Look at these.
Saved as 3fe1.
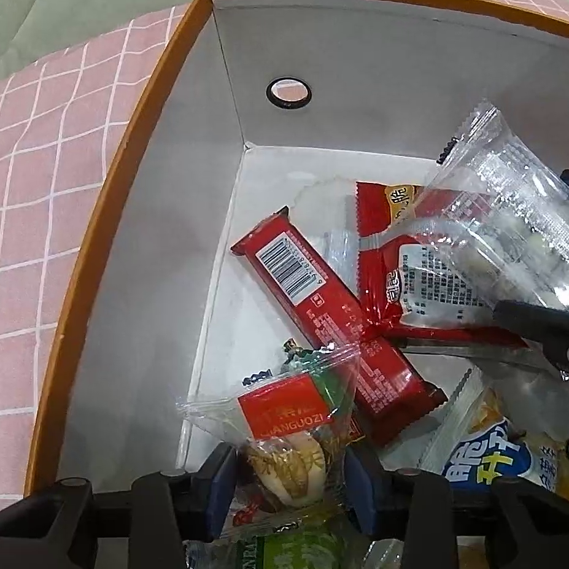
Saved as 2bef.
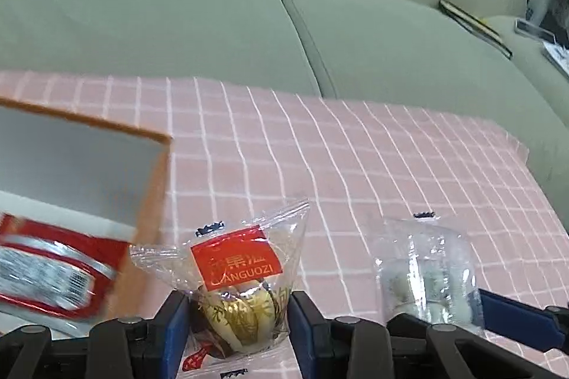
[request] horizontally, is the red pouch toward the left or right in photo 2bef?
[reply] left
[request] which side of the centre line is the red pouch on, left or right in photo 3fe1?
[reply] right
